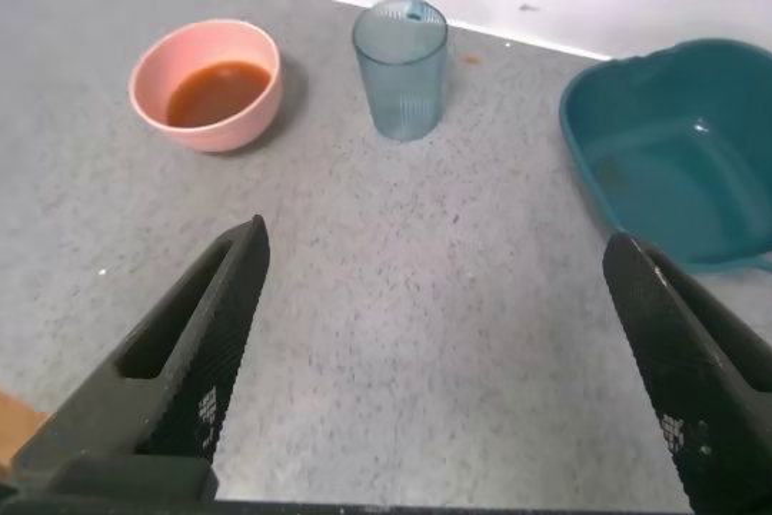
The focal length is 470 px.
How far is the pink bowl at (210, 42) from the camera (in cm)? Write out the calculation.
Actual size ≈ 15.0 cm
Opposite edges: (129, 85), (280, 85)
Size in pixels = 280 - 129 = 151 px
Distance = focal length × actual size / size in pixels = 470 × 15.0 / 151 = 46.7 cm
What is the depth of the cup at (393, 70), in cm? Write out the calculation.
Actual size ≈ 7.2 cm
Opposite edges: (360, 70), (442, 70)
Size in pixels = 442 - 360 = 82 px
Distance = focal length × actual size / size in pixels = 470 × 7.2 / 82 = 41.3 cm
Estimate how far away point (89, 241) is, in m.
0.460
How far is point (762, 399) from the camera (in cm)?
7.5
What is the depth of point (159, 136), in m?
0.515
